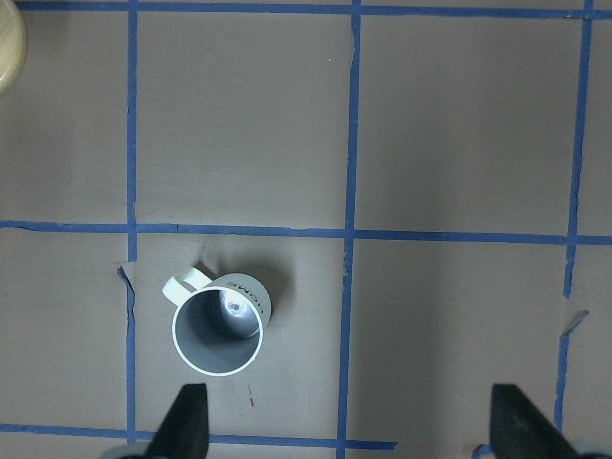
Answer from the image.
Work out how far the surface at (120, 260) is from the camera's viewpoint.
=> 20.5 inches
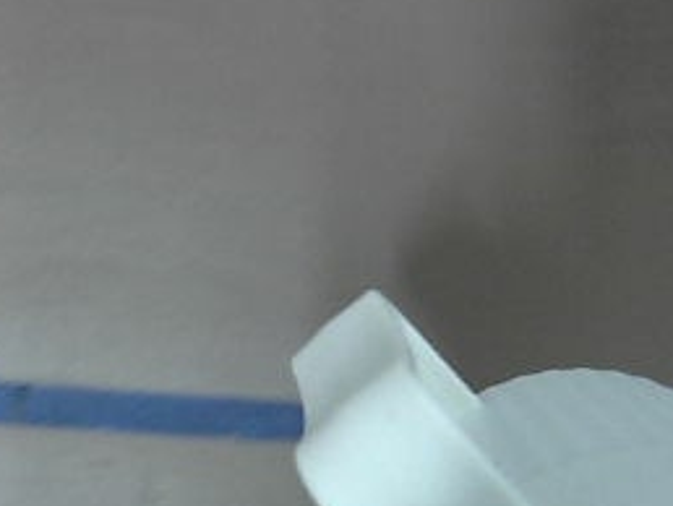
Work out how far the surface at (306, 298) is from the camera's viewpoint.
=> 11.1 inches
